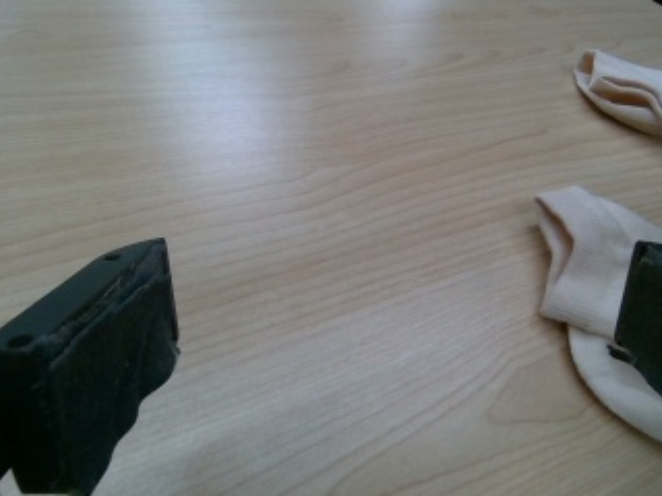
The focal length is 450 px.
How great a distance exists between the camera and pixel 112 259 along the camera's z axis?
0.079 meters

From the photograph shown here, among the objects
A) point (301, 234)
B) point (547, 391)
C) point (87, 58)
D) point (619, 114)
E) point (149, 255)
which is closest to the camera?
point (149, 255)

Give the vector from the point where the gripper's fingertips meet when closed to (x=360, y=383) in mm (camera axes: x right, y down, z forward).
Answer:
(-4, 38, 36)

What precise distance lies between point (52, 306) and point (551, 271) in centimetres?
17.9

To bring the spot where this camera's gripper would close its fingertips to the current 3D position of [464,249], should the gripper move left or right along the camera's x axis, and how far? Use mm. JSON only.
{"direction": "right", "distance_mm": 44}

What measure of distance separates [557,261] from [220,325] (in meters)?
0.139

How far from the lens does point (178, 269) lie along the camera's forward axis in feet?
0.553

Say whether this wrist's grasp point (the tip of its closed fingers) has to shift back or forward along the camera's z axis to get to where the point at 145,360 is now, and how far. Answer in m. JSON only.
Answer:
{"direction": "back", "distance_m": 0.033}

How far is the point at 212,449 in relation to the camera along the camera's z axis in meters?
0.130

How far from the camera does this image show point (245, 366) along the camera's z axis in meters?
0.147

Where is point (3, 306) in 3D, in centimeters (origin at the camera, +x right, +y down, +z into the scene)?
(-10.7, 1.9, 15.0)

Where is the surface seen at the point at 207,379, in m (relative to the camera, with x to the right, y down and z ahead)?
(-0.039, 0.041, 0.143)

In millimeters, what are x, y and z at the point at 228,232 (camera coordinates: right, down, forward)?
(-41, -6, 183)

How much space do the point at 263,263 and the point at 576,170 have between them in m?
0.187

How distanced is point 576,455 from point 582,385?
27mm

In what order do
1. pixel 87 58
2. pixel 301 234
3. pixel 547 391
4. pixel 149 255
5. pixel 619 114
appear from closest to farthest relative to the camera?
pixel 149 255, pixel 547 391, pixel 301 234, pixel 87 58, pixel 619 114

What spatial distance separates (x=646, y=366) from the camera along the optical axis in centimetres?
7.8

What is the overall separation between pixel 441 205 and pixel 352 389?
104 mm

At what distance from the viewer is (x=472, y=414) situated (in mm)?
147

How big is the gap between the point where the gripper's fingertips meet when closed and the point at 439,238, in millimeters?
92

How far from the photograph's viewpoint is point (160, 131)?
218 mm

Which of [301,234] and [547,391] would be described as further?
[301,234]

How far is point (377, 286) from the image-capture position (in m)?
0.176

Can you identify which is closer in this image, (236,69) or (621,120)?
(236,69)

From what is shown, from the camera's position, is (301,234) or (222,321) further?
(301,234)

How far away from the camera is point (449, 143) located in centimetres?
24.7

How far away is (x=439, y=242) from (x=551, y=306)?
0.052 m
